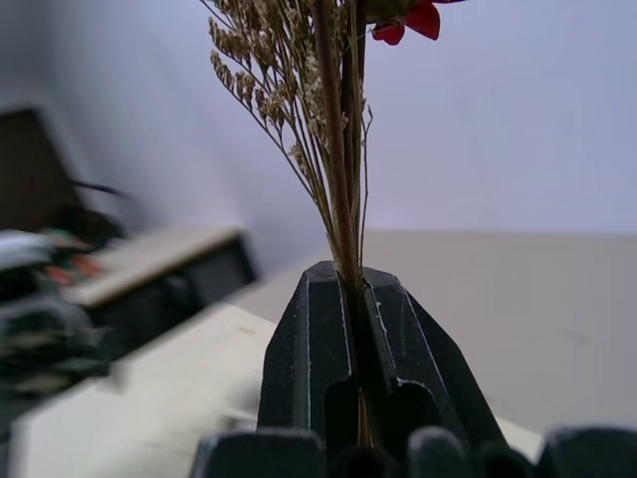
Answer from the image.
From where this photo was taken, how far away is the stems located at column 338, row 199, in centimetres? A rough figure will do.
8 centimetres
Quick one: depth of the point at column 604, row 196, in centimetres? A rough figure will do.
56 centimetres
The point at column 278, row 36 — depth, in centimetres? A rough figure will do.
9 centimetres
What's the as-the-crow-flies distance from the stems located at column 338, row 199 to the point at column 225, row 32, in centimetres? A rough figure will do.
6 centimetres
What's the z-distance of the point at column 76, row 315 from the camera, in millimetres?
285 millimetres
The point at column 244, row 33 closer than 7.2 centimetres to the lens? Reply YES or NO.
NO
